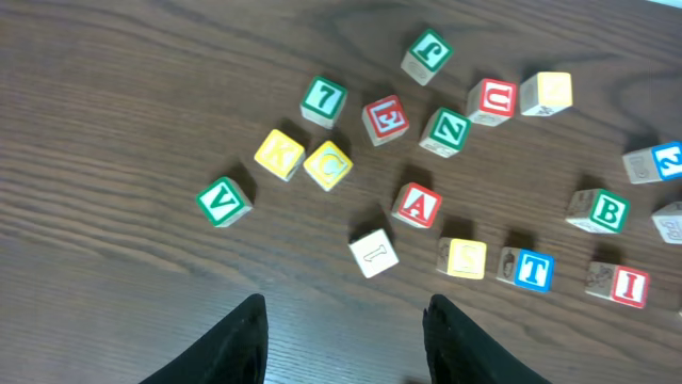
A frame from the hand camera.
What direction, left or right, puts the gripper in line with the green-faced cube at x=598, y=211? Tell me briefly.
Right, no doubt.
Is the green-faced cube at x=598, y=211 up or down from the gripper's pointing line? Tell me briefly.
Go down.
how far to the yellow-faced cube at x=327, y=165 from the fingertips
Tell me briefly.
It's 19.5 centimetres.
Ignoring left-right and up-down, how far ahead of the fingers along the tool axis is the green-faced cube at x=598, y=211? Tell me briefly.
18.5 centimetres ahead.
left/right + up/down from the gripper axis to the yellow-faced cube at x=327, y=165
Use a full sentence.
It's 1.3 centimetres left and 3.2 centimetres down in the gripper's frame.
